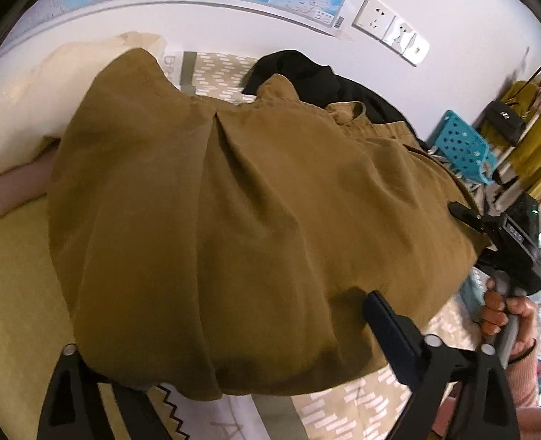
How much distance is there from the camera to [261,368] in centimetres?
7.1

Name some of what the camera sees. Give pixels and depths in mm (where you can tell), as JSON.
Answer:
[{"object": "blue perforated basket", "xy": [463, 150], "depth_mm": 606}, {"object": "clothes rack", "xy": [538, 121]}, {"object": "black garment", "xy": [313, 76], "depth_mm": 271}, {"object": "large mustard-brown garment", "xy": [248, 208], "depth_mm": 108}, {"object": "cream pillow", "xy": [32, 106]}]

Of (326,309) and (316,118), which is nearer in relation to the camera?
(326,309)

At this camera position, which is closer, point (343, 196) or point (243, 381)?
point (243, 381)

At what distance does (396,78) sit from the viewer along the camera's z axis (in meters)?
0.435

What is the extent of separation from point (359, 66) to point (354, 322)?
51.9 cm

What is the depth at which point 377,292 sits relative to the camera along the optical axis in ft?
0.304

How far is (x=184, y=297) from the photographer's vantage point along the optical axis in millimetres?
69

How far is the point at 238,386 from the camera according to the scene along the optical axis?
71mm

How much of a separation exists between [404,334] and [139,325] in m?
0.096

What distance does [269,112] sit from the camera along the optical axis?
0.172 metres

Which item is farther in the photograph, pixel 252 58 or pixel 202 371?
pixel 252 58

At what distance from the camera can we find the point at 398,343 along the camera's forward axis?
6.6 centimetres

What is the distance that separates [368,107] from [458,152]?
655 millimetres

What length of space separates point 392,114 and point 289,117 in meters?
0.339

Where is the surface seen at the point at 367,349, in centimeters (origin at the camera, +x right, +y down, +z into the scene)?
(4.8, 6.4, 9.1)

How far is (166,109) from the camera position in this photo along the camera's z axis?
131mm

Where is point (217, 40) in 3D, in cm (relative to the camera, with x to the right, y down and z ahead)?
(-9.0, -29.7, 27.6)
